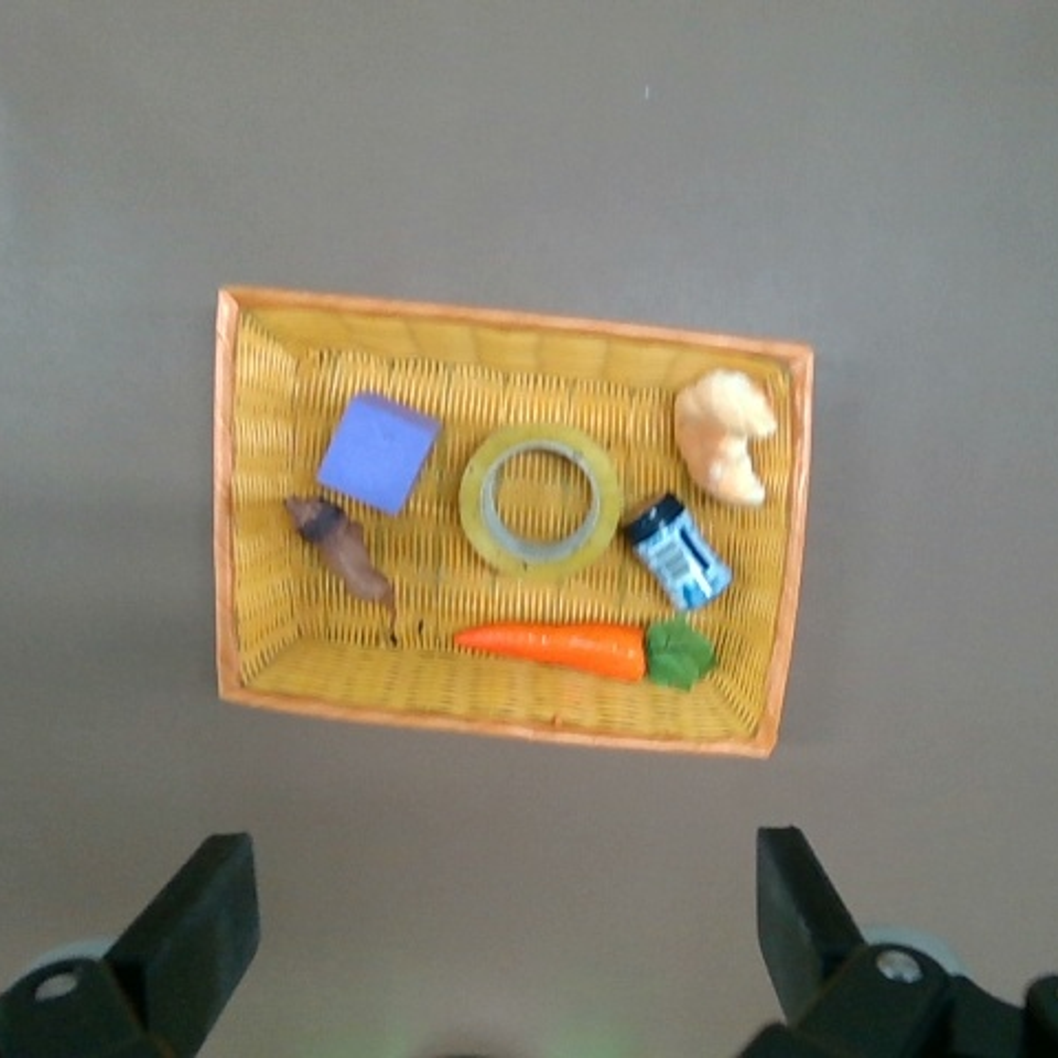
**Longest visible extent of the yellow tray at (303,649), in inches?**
15.6 inches.

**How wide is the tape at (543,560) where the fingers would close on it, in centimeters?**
11.1 centimeters.

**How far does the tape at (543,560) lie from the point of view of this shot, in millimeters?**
603 millimeters.

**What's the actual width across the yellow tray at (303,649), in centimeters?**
28.2 centimeters.

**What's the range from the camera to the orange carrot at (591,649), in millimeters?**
623 millimeters.

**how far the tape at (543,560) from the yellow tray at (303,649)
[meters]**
0.194 meters.

